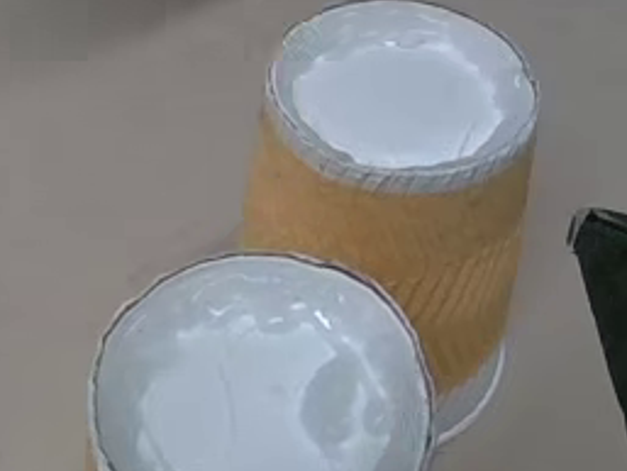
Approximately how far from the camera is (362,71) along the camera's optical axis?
199mm

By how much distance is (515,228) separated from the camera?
20.8cm

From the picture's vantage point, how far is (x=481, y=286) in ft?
0.685

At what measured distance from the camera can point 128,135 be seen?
299mm

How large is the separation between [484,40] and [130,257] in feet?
0.384

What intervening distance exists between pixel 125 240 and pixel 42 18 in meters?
0.111

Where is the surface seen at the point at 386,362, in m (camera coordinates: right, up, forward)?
(0.010, -0.018, 0.145)

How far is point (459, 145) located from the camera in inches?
7.39

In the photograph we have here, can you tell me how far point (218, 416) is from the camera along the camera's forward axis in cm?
13.9

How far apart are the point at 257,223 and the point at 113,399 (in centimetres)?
8.0

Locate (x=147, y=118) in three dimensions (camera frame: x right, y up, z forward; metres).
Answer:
(-0.053, 0.038, 0.304)

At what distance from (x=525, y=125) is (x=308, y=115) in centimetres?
4.1

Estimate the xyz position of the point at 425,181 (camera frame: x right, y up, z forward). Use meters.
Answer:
(0.020, 0.010, 0.184)

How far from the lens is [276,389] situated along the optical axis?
14.2 cm

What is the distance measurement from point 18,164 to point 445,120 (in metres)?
0.152

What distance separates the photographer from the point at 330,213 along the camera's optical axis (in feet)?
0.631

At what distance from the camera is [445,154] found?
0.186m

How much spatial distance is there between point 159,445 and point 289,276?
3.4cm
